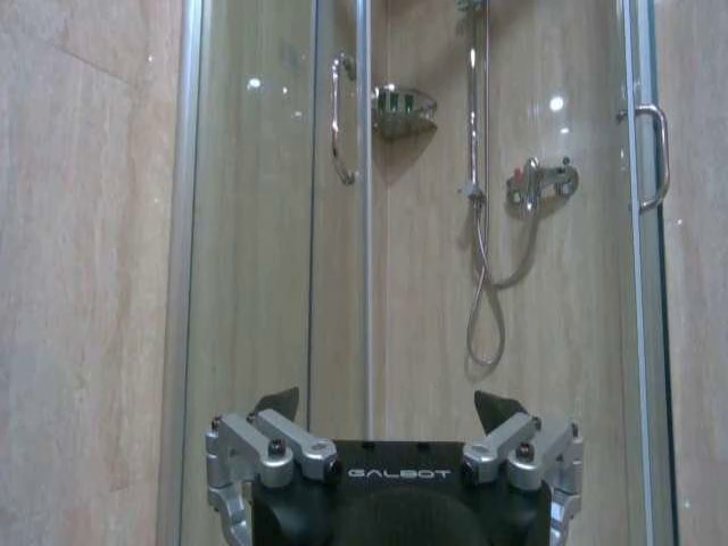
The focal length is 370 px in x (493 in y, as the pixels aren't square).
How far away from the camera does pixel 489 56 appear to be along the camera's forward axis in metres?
1.324

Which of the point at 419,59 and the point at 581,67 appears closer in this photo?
the point at 581,67

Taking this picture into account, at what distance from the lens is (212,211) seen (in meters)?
0.841

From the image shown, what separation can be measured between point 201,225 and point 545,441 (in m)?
0.818

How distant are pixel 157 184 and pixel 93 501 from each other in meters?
0.468

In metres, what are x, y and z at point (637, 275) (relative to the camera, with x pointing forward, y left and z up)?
(0.670, -0.486, -0.001)

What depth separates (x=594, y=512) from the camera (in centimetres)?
102.3

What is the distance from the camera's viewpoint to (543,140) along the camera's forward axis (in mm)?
1202

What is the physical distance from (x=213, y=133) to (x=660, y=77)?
3.897 feet

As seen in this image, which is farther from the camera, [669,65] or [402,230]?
[402,230]

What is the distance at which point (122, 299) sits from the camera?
28.20 inches

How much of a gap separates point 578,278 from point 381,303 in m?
0.642

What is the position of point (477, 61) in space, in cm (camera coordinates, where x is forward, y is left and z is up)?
(133.9, -38.7, 58.0)

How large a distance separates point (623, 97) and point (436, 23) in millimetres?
925

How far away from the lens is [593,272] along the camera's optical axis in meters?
1.088

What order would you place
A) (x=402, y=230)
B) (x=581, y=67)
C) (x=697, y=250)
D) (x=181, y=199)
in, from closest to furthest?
1. (x=181, y=199)
2. (x=697, y=250)
3. (x=581, y=67)
4. (x=402, y=230)

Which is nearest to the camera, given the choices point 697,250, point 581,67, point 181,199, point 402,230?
point 181,199

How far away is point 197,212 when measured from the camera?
810 mm

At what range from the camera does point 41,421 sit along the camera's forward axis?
611mm

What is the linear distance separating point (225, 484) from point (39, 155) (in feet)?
2.360

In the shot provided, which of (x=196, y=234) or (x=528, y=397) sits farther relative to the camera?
(x=528, y=397)

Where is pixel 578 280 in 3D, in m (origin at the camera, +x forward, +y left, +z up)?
(1.106, -0.624, -0.011)

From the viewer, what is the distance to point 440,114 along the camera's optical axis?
4.607 ft
